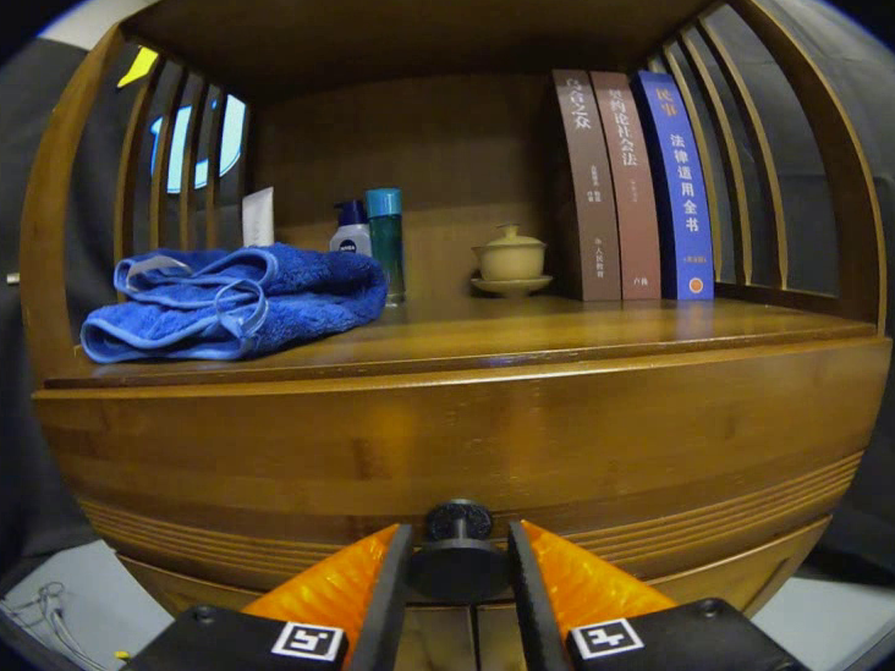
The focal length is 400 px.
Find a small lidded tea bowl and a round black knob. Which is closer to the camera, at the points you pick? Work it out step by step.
Small lidded tea bowl: pixel (510, 259), depth ≈ 38.8 cm
Round black knob: pixel (457, 561), depth ≈ 11.5 cm
Depths: 11.5 < 38.8
Closer to the camera: round black knob
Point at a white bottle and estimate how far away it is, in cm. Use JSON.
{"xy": [351, 232], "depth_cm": 41.3}
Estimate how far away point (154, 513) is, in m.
0.146
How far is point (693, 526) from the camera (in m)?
0.150
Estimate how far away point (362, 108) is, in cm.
41.9
